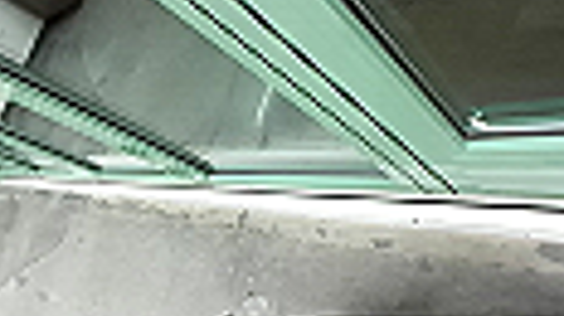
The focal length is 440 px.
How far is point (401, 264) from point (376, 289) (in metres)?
0.09

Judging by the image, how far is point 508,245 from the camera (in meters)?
0.91

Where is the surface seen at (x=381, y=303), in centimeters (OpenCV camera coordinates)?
(23.4, 34.4, 103.8)

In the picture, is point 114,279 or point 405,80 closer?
point 405,80

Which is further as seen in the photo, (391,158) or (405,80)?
(391,158)

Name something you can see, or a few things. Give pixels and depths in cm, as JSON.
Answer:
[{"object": "pale sill", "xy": [328, 206], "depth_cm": 123.9}]

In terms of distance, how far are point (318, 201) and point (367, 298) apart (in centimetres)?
31.3

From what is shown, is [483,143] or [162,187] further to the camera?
[162,187]

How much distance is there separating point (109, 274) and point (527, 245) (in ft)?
5.41

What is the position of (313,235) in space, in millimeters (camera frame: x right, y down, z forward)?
(88, 220, 1238)

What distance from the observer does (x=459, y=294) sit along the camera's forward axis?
36.85 inches

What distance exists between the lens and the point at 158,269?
5.503 feet

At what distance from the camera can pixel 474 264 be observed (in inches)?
36.82

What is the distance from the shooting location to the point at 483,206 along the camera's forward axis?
96.3 centimetres

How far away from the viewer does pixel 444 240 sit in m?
0.99

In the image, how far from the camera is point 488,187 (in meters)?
0.95

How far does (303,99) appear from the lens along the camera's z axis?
734 millimetres

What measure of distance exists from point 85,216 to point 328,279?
1610mm
